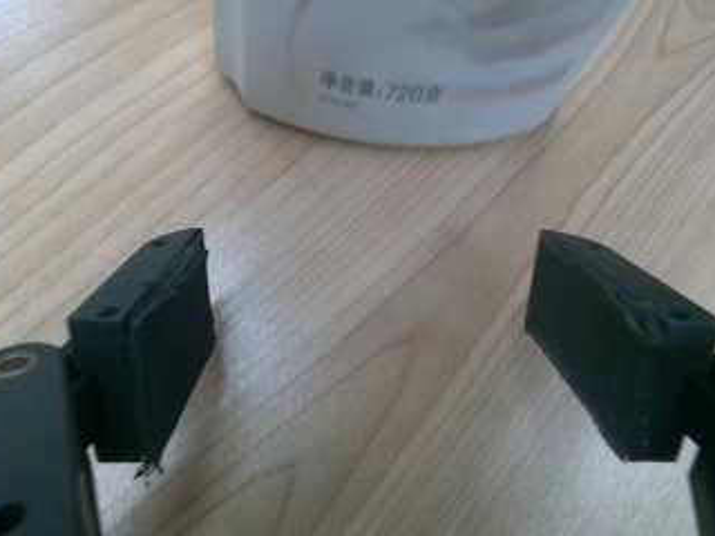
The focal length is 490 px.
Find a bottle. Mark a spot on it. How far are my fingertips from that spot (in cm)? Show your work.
Where the fingertips would meet: at (383, 276), depth ≈ 11.2 cm
Bottle: at (374, 72), depth ≈ 11.0 cm
Forward = object depth - fingertip depth = 11.0 - 11.2 = -0.2 cm
Right of the fingertips ≈ -0.2 cm
Down from the fingertips ≈ -4.7 cm
Distance = √(forward² + right² + down²) = √((-0.2)² + (-0.2)² + (-4.7)²) = 4.7 cm
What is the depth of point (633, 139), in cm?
15.0
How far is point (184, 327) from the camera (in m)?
0.084
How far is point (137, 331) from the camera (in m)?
0.068
